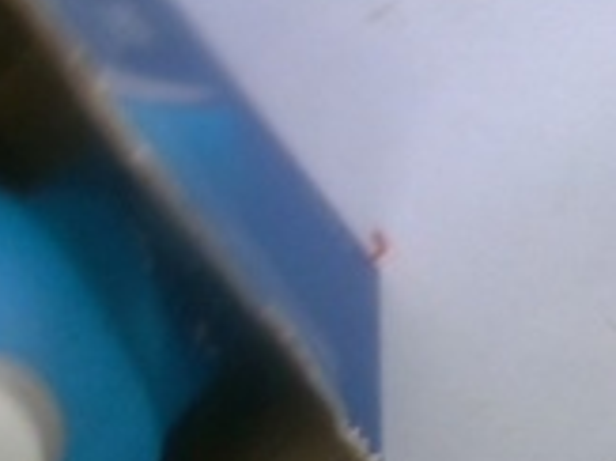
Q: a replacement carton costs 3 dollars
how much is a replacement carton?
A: 3 dollars
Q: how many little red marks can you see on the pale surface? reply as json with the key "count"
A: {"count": 1}
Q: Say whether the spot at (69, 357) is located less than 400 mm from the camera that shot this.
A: yep
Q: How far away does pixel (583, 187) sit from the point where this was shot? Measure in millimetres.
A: 333
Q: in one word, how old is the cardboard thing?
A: unknown
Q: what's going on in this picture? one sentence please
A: a blurry close-up of what looks like the edge of a blue cardboard box with something bright blue and rounded beside it, against a pale surface.
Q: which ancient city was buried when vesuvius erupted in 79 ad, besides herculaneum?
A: pompeii
